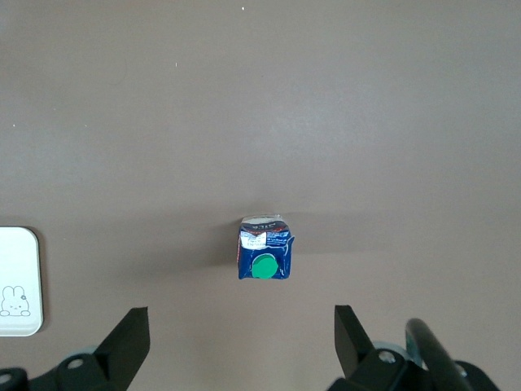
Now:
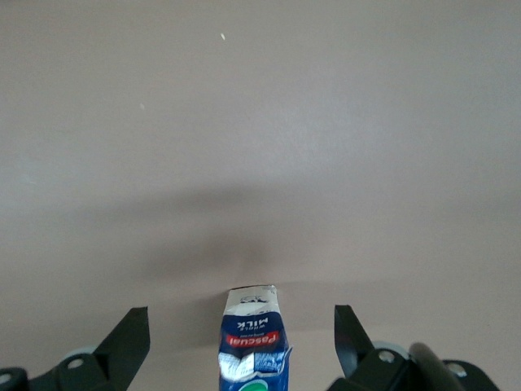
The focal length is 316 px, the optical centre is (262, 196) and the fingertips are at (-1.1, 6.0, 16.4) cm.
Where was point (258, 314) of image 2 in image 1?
[268, 222]
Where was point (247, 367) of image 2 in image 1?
[261, 241]
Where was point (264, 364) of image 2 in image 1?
[273, 240]
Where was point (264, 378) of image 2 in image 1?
[273, 249]
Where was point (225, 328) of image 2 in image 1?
[243, 227]
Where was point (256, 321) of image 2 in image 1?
[266, 225]
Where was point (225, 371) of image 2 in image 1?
[245, 243]
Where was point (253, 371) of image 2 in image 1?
[265, 245]
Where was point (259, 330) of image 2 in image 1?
[269, 228]
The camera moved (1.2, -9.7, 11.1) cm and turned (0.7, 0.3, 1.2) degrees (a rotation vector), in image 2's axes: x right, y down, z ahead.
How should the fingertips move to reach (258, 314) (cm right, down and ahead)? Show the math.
Same point in image 1: (268, 222)
Lens distortion: small
With the camera's turn undone = (268, 222) rotated by (-0.7, -0.3, -1.2) degrees = (267, 226)
Parallax in y = 226 − 314 = -88 px
Pixels from centre = 226 − 196 = 30 px
Depth = (focal length × move down − pixels from centre × move ahead) / parallax = (316 × (-9.7) − 30 × 11.1) / (-88) = (-3065.2 − 333) / (-88) = -3398.2 / (-88) = 38.6 cm
Right of the camera = (x − centre x) × depth / focal length = (258 − 262) × 38.6 / 316 = -0.5 cm
Down from the camera = (y − centre y) × depth / focal length = (314 − 196) × 38.6 / 316 = 14.4 cm
From the fingertips = (right, down, depth) − fingertips = (-0.5, 14.4, 38.6) − (-1.1, 6.0, 16.4) = (0.6, 8.4, 22.2) cm
Between the fingers? no
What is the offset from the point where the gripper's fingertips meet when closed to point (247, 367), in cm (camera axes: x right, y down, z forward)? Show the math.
Same point in image 1: (261, 241)
Lens distortion: small
With the camera's turn undone = (261, 241) rotated by (-0.7, -0.3, -1.2) degrees = (260, 245)
Parallax in y = 245 − 367 = -122 px
Pixels from centre = 245 − 196 = 49 px
Depth = (focal length × move down − pixels from centre × move ahead) / parallax = (316 × (-9.7) − 49 × 11.1) / (-122) = (-3065.2 − 543.9) / (-122) = -3609.1 / (-122) = 29.6 cm
Right of the camera ≈ -1.4 cm
Down from the camera ≈ 16.2 cm
From the fingertips = (right, down, depth) − fingertips = (-1.4, 16.2, 29.6) − (-1.1, 6.0, 16.4) = (-0.3, 10.2, 13.2) cm
Between the fingers? no
